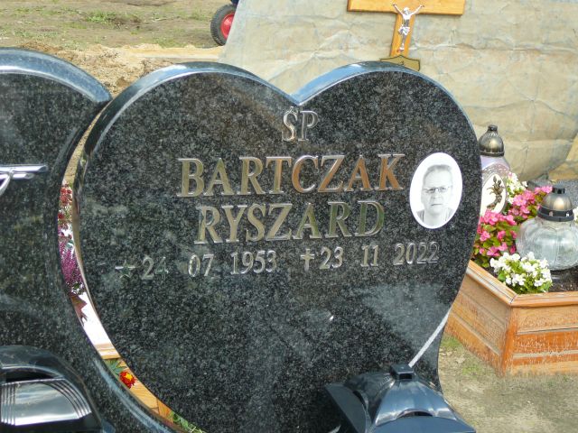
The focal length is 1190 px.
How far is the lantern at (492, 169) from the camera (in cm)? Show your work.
Edges: (493, 124), (496, 212)
Physical size ≈ 29.4 cm
Size in the image = √((496 - 493)² + (212 - 124)²) = 88 px
Distance = focal length × physical size / size in the image = 1190 × 29.4 / 88 = 397.6 cm
